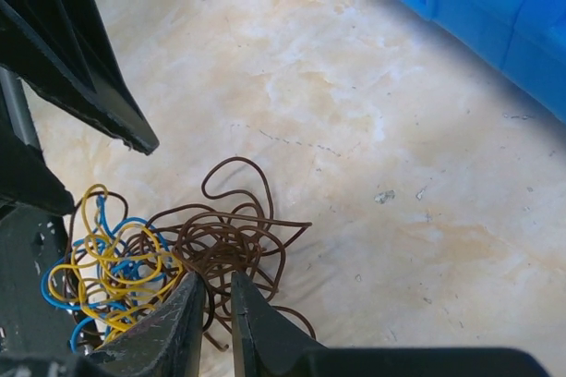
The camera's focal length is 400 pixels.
**Which way should I jog the tool to line it up with the blue bin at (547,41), left or right?**
right

**How far forward of the tool tip is the blue bin, along the tool axis? Round it.**
about 4 centimetres

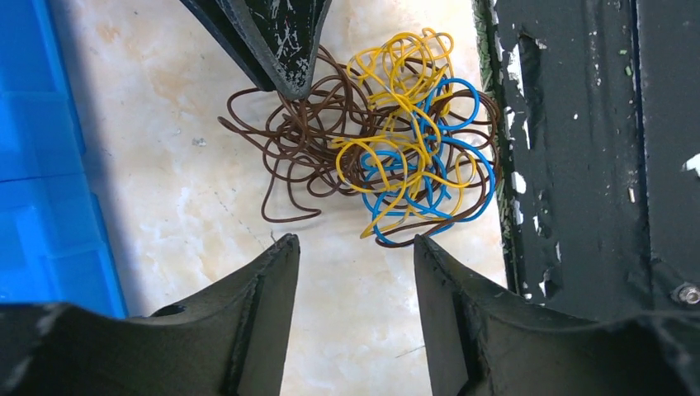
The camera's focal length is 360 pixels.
**Which way should I jog the tool to line it up with the blue bin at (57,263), left or right?**
left

**How far forward of the tool tip is the blue bin, along the tool axis? Round it.**
about 1 centimetre

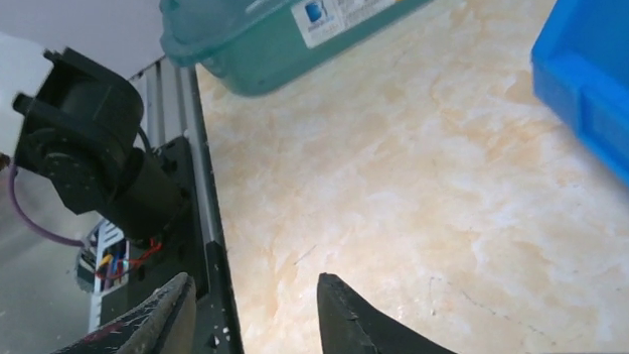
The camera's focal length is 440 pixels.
**Which way should I jog the tool to line it up with the blue bin at (615,49), left or right?**
right

**How far forward of the tool tip is the blue bin at (615,49), along the tool axis? Round it.**
about 14 centimetres

